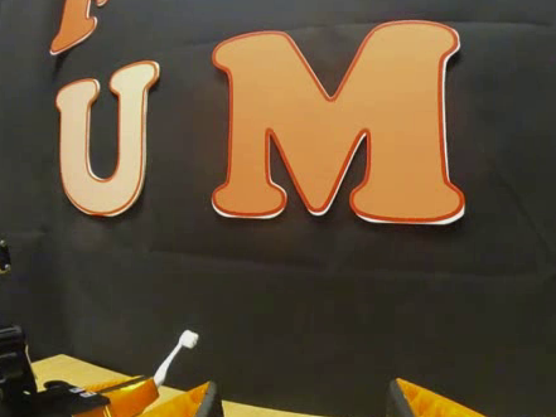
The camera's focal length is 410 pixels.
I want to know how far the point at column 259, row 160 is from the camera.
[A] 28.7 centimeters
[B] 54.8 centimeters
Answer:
[B]
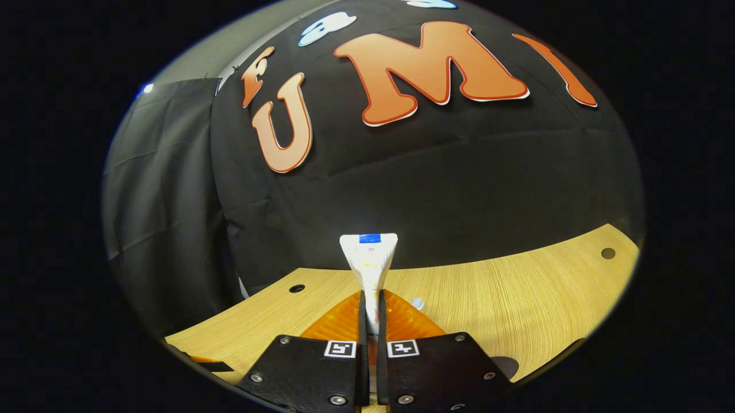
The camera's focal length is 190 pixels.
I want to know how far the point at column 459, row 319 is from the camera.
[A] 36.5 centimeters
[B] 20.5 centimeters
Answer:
[B]
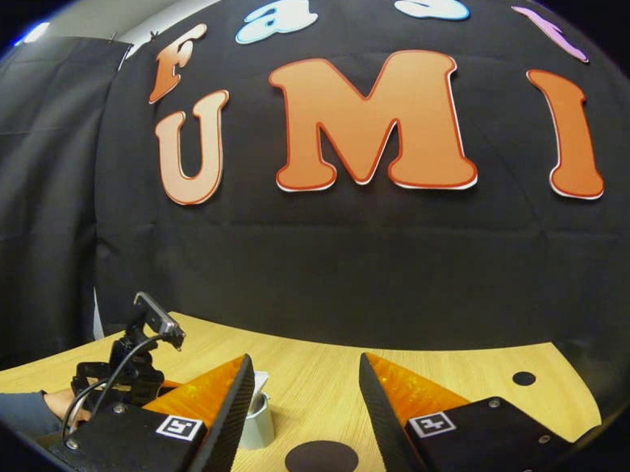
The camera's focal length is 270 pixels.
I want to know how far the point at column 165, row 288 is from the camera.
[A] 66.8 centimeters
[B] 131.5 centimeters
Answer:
[A]
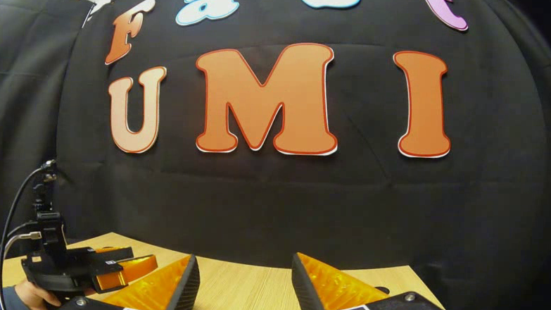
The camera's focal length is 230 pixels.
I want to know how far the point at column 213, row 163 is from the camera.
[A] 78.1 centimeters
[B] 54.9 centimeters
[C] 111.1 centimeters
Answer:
[B]
